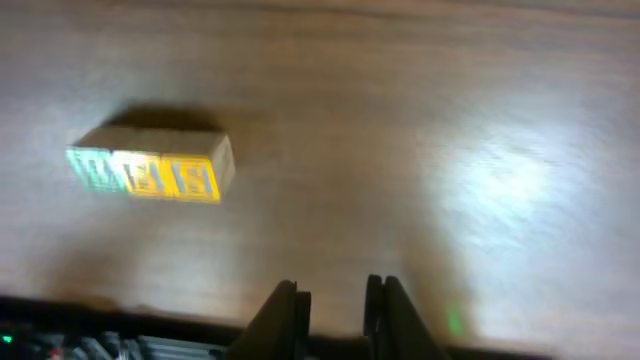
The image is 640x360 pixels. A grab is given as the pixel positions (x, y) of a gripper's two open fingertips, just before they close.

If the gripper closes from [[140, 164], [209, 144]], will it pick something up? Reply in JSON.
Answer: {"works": false, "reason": "too_narrow"}

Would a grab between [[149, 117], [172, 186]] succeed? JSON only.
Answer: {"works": true}

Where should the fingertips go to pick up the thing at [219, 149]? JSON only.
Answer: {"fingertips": [[148, 99], [176, 199]]}

